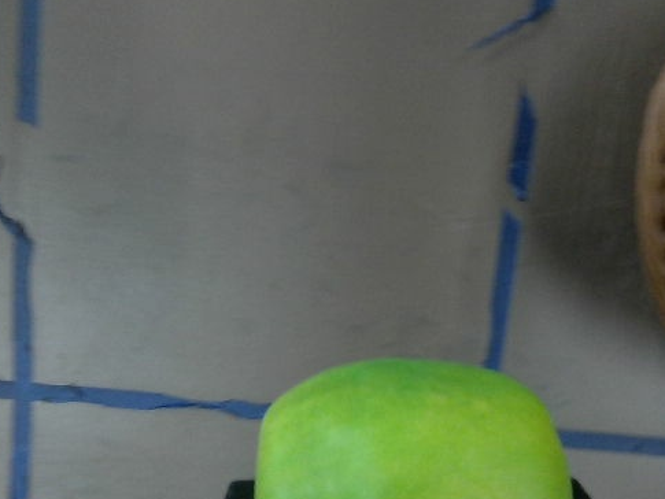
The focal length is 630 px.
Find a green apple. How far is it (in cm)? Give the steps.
Position in the image: (414, 484)
Opposite edges: (255, 483), (569, 483)
Size in pixels = 569 − 255 = 314 px
Actual size ≈ 6.6 cm
Distance = focal length × actual size ÷ size in pixels = 630 × 6.6 ÷ 314 = 13.2 cm
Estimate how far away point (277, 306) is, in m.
0.316
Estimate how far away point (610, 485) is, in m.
0.331
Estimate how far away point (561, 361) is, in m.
0.320
